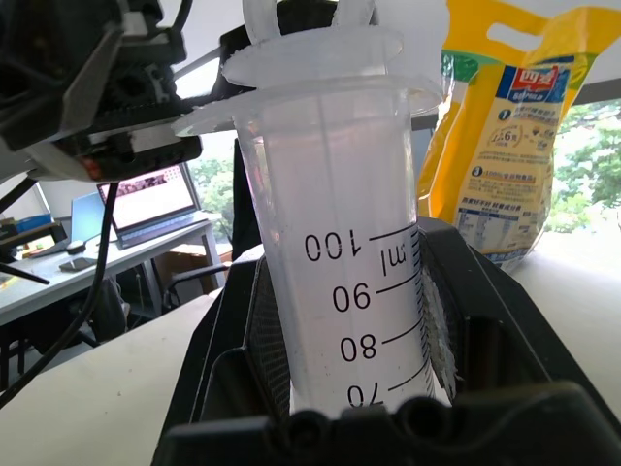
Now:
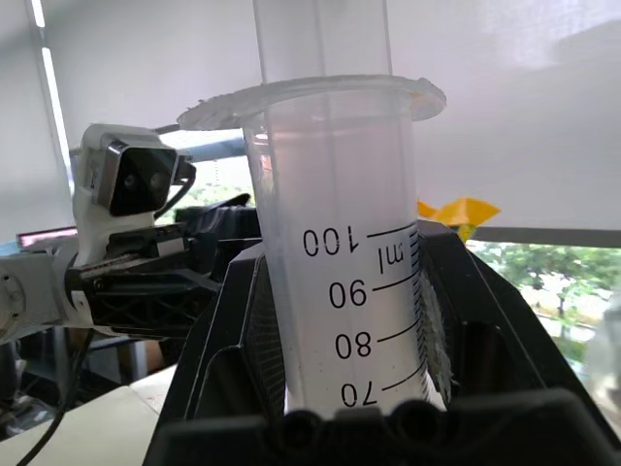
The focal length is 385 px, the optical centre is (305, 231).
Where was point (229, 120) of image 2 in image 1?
on the gripper
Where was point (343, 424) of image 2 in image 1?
on the gripper
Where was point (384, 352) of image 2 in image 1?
moved
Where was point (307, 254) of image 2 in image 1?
moved
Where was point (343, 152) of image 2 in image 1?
moved
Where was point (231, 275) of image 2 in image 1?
on the gripper
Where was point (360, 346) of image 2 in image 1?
moved
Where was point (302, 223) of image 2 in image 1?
moved
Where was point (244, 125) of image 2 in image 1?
on the gripper
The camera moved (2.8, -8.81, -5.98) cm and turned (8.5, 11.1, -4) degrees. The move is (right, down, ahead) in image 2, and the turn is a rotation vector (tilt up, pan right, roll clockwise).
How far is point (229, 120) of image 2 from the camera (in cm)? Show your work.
In image 1: it moves with the camera, so can't triangulate
Depth ≈ 7.9 cm
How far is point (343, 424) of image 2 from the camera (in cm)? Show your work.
In image 1: it moves with the camera, so can't triangulate
Depth ≈ 6.0 cm
